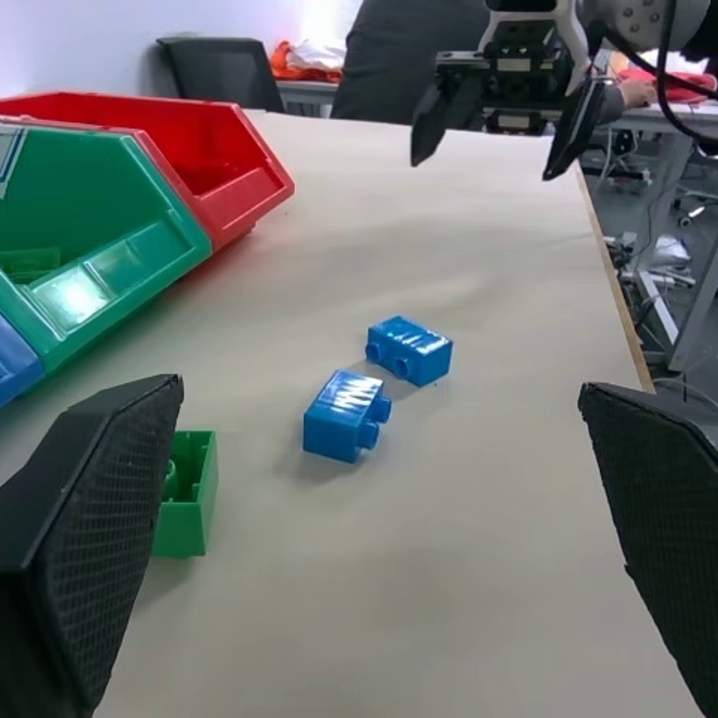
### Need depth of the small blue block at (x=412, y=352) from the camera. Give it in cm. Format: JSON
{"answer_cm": 24.3}

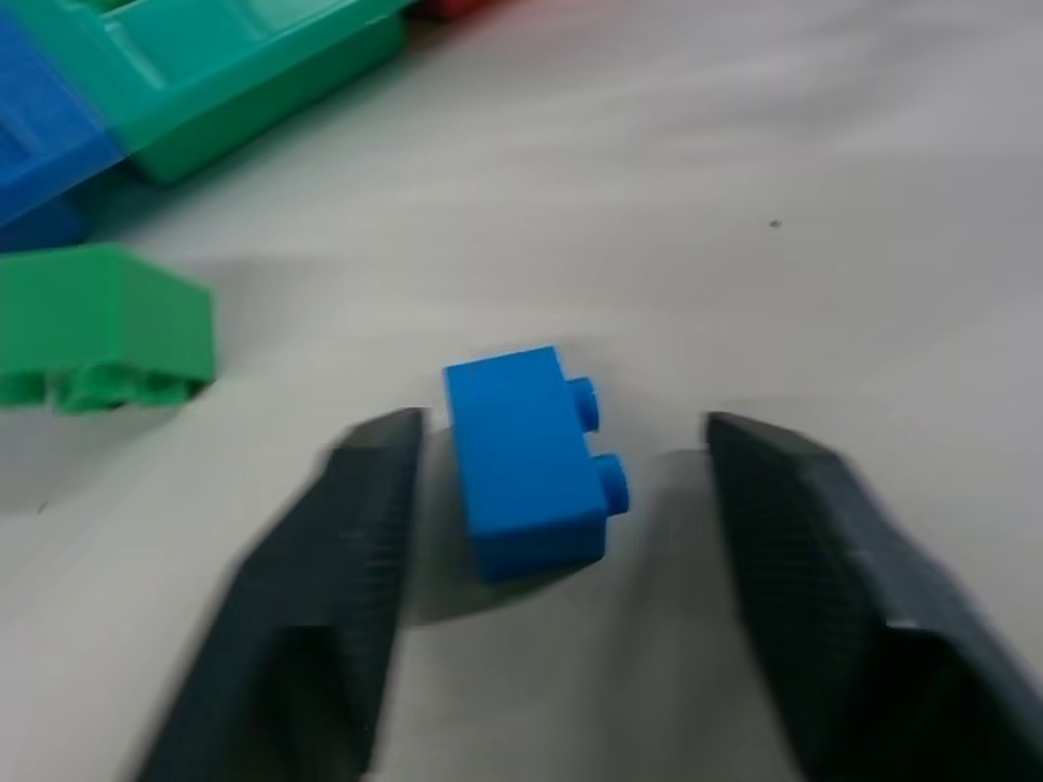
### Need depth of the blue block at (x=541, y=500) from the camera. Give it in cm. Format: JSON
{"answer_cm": 9.3}

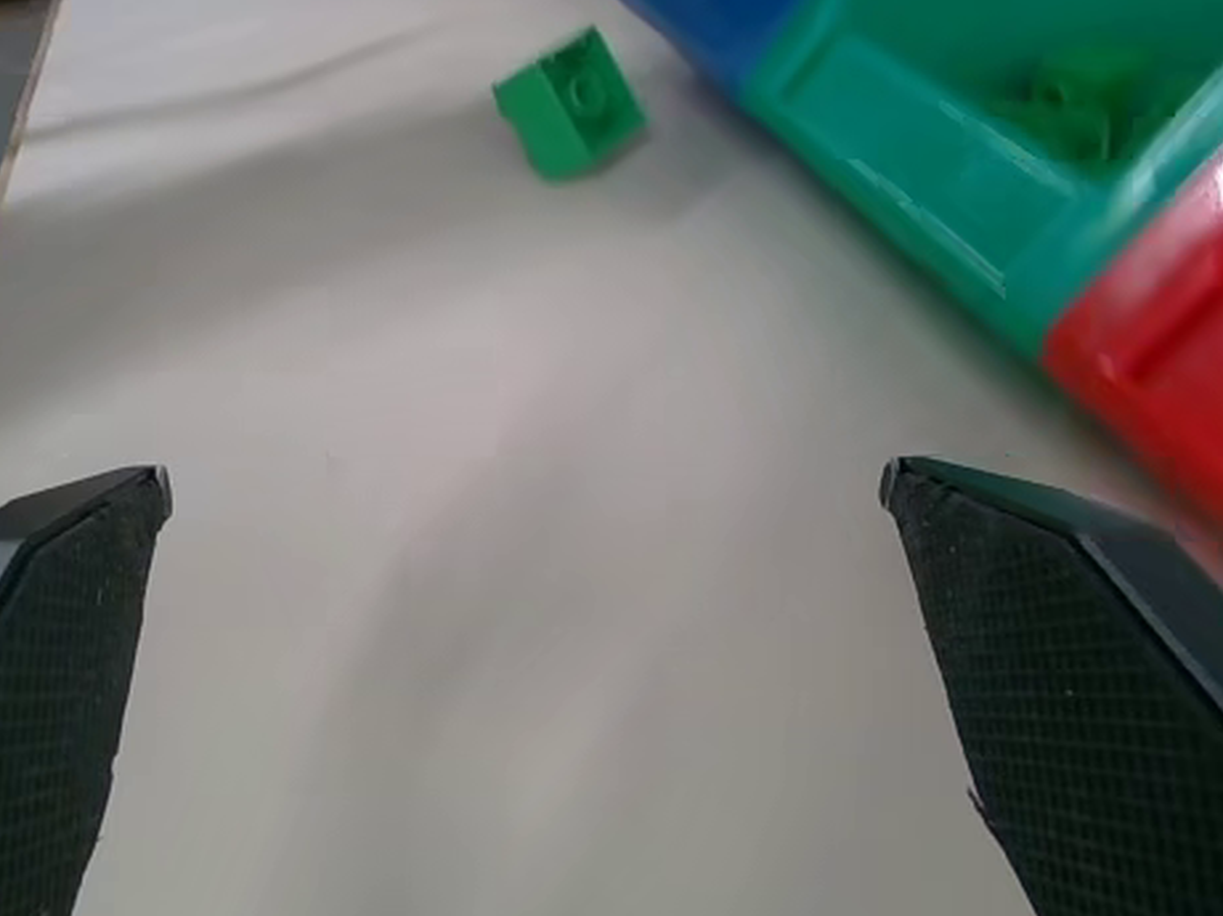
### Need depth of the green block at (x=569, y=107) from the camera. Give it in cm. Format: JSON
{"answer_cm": 29.0}

